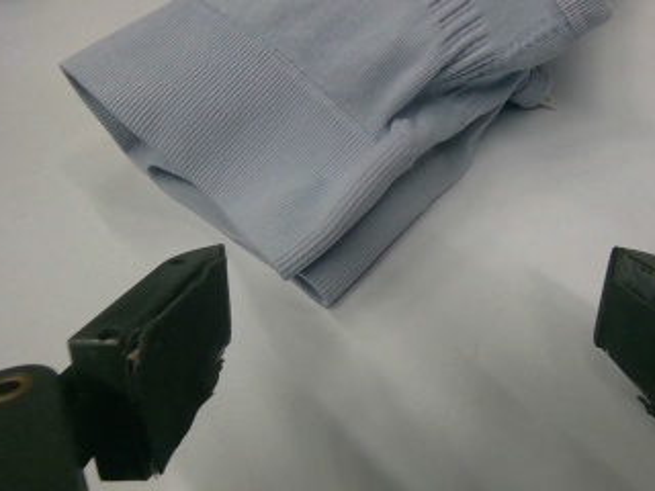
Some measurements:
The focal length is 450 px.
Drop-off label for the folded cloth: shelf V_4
dist the point at [410, 172] to the point at [326, 154]? Reply in plain English. Answer: Somewhere around 3.3 cm.
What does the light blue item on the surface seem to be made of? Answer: Knitted fabric
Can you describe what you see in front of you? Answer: A light blue-grey piece of ribbed, knitted fabric lies loosely folded on a plain white surface. The dark tips of my gripper show at the left and right edges of the view, and nothing is held between them.
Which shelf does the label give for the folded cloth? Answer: The label gives shelf V_4 for the folded cloth.
How far from the camera would you say the point at [430, 215] is? Reply in plain English. Answer: About 16.2 cm from the camera.
depth check: the point at [610, 455] vs the point at [326, 154], which is farther
Reply in plain English. Answer: the point at [326, 154]
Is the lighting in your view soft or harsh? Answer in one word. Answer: Soft
